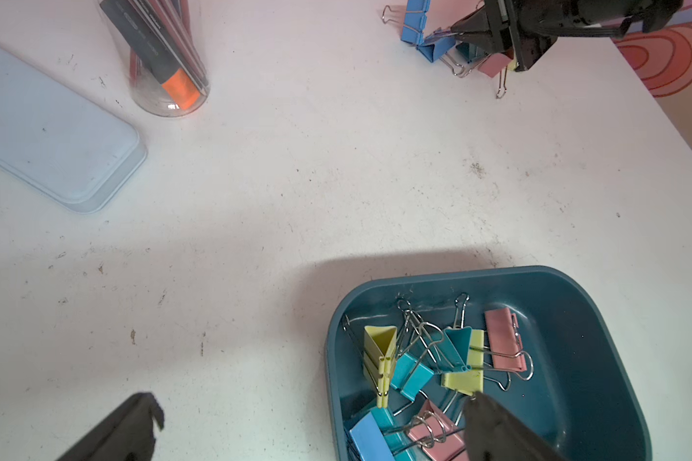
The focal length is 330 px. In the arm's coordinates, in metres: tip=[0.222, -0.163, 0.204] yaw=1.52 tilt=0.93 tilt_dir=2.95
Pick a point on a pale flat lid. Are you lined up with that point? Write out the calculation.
Pale flat lid: at (19, 122)
Spot straight below the gripper: (263, 403)
Error right in the picture ≈ -0.230 m
Error up in the picture ≈ 0.210 m
Picture right, in the arm's axes = (cos(yaw), sin(yaw)) = (cos(1.52), sin(1.52)) = (0.051, 0.999)
Picture up, in the arm's axes = (-sin(yaw), cos(yaw)) = (-0.999, 0.051)
Move = error right × picture right + error up × picture up = -0.230 × (0.051, 0.999) + 0.210 × (-0.999, 0.051) = (-0.222, -0.219) m
Target = tip + move = (0.222, -0.163) + (-0.222, -0.219) = (0.000, -0.382) m
Length of the move = √((-0.222)² + (-0.219)²) = 0.312 m
Lined up (within 0.02 m)? 0.312 ≥ 0.02, so no
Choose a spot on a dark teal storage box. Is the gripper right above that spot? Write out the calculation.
Dark teal storage box: at (588, 397)
Spot straight below the gripper: (263, 403)
Error right in the picture ≈ 0.281 m
Error up in the picture ≈ 0.004 m
Picture right, in the arm's axes = (cos(yaw), sin(yaw)) = (cos(1.52), sin(1.52)) = (0.051, 0.999)
Picture up, in the arm's axes = (-sin(yaw), cos(yaw)) = (-0.999, 0.051)
Move = error right × picture right + error up × picture up = 0.281 × (0.051, 0.999) + 0.004 × (-0.999, 0.051) = (0.010, 0.281) m
Target = tip + move = (0.222, -0.163) + (0.010, 0.281) = (0.232, 0.118) m
Length of the move = √(0.010² + 0.281²) = 0.281 m
Lined up (within 0.02 m)? 0.281 ≥ 0.02, so no
